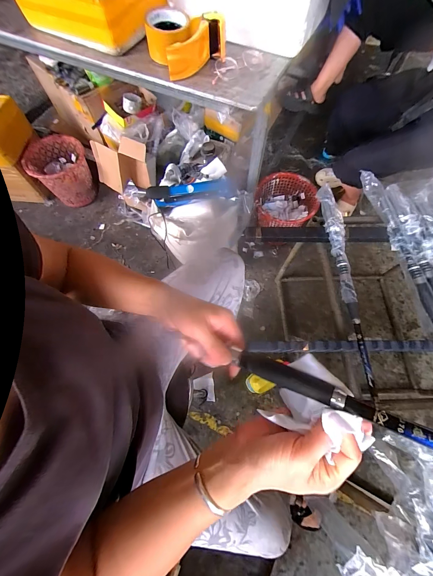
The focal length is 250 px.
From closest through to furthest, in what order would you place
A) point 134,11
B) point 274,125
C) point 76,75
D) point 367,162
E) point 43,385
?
point 43,385 → point 134,11 → point 367,162 → point 76,75 → point 274,125

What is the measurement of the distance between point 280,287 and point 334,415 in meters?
0.982

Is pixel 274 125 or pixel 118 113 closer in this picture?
pixel 118 113

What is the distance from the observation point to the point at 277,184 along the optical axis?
1.164m

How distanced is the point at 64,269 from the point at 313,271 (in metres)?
1.106

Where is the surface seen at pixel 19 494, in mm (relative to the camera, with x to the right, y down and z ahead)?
(-140, 147, 175)

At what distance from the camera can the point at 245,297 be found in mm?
1187

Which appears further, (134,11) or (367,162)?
(367,162)

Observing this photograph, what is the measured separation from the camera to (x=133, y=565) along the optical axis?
235 millimetres

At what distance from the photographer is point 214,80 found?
51.4 cm

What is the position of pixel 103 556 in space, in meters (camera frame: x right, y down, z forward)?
(-0.115, 0.273, 0.249)

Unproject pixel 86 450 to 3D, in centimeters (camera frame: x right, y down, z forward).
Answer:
(-12.1, 15.2, 23.1)

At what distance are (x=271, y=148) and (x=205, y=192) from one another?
907mm

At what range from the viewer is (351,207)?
1269 mm

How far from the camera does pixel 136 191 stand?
4.049ft

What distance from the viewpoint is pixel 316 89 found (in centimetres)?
129.1

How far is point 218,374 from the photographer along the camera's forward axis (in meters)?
1.017

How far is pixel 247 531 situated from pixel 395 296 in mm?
1140

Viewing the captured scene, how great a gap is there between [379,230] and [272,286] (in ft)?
1.764

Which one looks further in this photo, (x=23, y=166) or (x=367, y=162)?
(x=23, y=166)

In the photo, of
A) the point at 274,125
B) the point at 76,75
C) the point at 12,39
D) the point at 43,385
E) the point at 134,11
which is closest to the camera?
the point at 43,385

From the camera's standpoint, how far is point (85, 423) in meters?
0.236

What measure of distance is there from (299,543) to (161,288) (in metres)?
1.058
